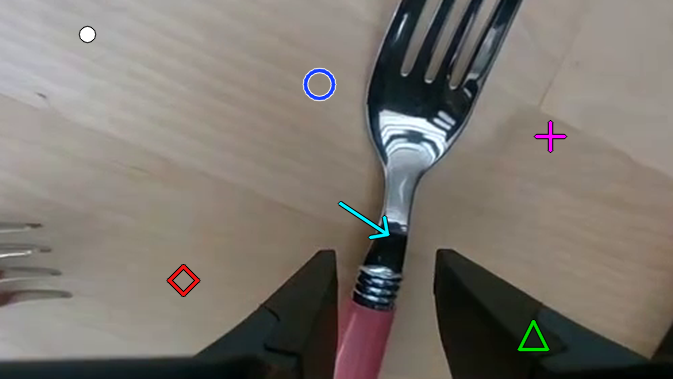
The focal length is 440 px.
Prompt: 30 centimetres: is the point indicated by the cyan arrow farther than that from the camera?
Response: no

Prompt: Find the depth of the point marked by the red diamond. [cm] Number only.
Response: 11.1

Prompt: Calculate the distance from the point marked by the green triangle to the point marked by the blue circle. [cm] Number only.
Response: 7.1

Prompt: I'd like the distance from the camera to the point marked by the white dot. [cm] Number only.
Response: 9.9

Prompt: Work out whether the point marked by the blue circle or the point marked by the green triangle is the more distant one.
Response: point marked by the blue circle

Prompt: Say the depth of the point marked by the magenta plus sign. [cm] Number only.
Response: 11.7

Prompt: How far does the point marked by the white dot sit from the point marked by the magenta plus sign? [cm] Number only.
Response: 11.5

